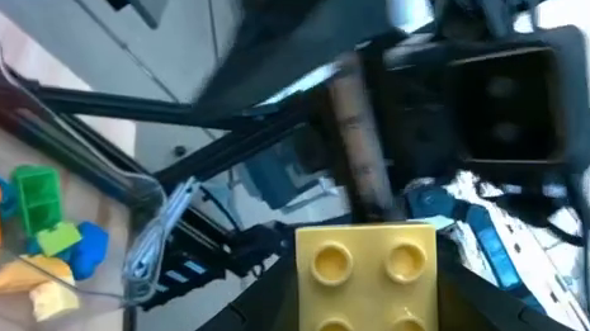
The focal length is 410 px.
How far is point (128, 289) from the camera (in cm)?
50.6
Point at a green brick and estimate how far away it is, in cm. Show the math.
Location: (34, 179)
Opposite edges: (31, 166), (47, 227)
Apparent size = √((47 − 31)² + (227 − 166)²) = 63 px
True size ≈ 6.3 cm
Depth = focal length × true size ÷ apparent size = 410 × 6.3 ÷ 63 = 41.0 cm
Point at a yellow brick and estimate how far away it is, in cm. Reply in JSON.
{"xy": [367, 264], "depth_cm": 9.3}
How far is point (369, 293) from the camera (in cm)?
9.3
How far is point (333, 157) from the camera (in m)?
0.18
